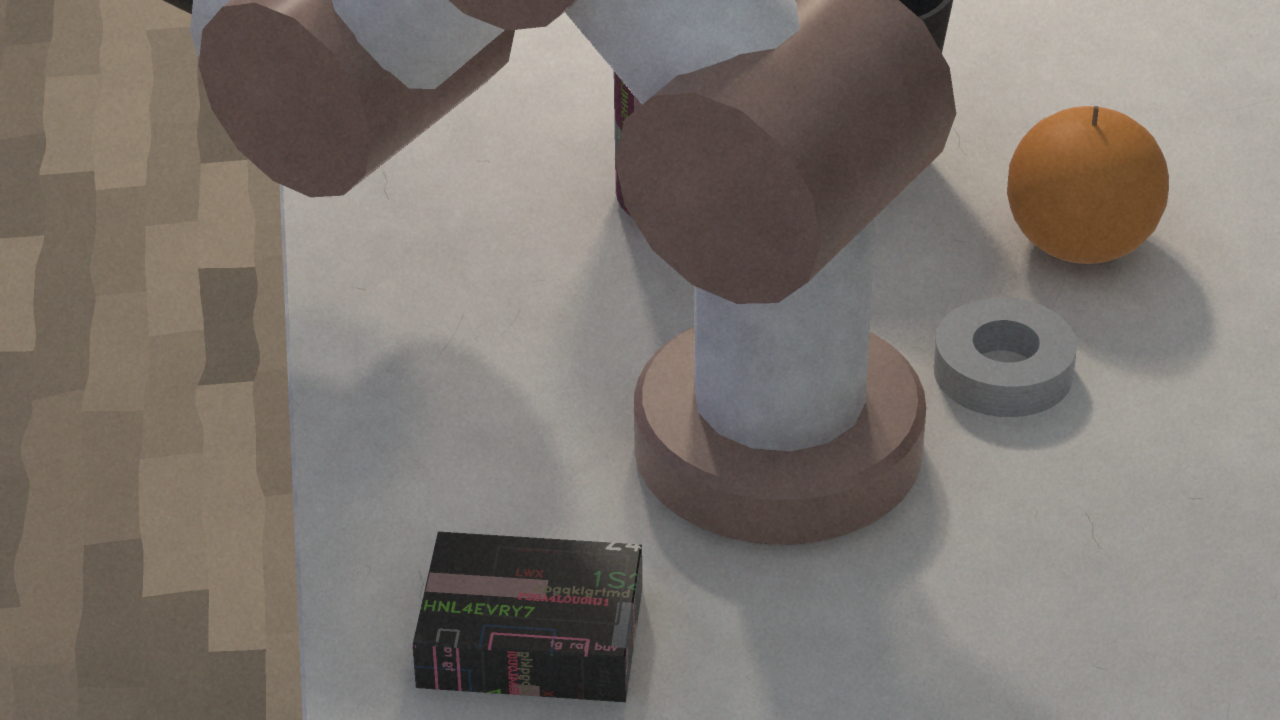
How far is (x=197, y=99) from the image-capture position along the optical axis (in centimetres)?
278.6

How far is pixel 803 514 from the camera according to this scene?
1.334m

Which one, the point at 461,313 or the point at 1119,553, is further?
the point at 461,313

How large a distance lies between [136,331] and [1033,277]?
120.0 cm

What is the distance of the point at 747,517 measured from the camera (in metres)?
1.337

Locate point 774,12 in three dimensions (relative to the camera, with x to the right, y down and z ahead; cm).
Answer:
(5.6, -14.5, 125.2)

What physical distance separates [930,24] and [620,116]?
161 millimetres

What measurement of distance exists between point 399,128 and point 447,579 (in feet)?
0.722

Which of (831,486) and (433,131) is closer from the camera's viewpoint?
(831,486)

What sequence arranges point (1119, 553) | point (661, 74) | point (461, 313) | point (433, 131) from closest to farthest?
point (661, 74), point (1119, 553), point (461, 313), point (433, 131)

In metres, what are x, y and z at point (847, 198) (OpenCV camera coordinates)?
(0.086, -0.067, 1.236)

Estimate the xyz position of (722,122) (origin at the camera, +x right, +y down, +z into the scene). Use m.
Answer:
(0.034, -0.097, 1.221)

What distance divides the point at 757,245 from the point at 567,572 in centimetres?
16.8

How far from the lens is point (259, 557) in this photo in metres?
2.311

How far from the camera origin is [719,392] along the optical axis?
4.395 feet

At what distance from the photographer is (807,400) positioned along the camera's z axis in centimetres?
133.0

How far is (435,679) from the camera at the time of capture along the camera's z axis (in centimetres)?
127.8

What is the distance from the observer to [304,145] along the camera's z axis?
139.0 cm

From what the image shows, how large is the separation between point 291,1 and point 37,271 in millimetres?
1289

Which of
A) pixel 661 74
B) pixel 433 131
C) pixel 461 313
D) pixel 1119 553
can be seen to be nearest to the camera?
pixel 661 74

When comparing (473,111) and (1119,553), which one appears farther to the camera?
(473,111)

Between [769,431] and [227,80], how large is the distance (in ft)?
0.995

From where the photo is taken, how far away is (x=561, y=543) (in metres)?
1.312
